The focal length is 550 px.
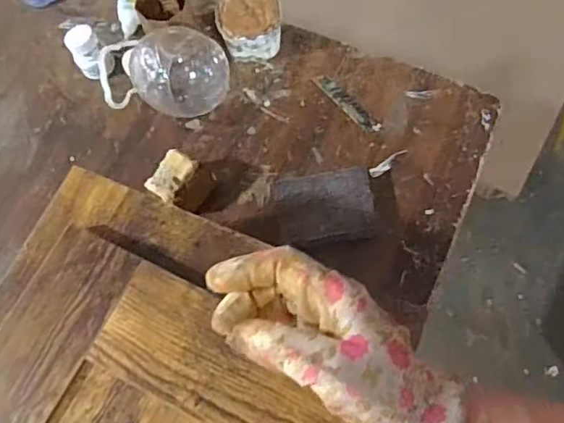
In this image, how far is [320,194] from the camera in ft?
1.839

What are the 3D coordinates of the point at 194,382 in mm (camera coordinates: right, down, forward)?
(-53, 104, 339)

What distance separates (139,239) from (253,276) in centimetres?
12.6

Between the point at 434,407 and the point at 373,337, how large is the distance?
1.73 inches

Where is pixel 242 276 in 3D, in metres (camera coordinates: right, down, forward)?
(-0.021, 0.035, 0.302)

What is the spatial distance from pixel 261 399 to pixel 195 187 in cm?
27.4

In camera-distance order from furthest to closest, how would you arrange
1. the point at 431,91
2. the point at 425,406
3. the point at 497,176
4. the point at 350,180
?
the point at 497,176, the point at 431,91, the point at 350,180, the point at 425,406

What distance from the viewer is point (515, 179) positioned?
133.6cm

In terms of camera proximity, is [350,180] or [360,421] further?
[350,180]

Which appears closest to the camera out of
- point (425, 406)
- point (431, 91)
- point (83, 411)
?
point (425, 406)

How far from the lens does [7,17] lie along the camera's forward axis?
0.702m

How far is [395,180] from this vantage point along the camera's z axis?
586mm

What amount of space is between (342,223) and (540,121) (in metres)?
0.983

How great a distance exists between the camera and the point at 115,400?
347 mm

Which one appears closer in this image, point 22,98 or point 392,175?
point 392,175

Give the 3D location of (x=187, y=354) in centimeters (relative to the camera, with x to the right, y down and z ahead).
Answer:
(-5.8, 8.9, 34.6)

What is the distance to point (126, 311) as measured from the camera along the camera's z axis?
361 millimetres

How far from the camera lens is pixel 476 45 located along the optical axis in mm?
1366

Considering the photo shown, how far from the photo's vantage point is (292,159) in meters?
0.603

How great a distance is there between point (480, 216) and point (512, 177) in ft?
0.401

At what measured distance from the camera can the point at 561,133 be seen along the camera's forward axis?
1.399m

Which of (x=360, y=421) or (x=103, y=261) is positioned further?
(x=103, y=261)

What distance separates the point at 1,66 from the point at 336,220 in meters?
0.455
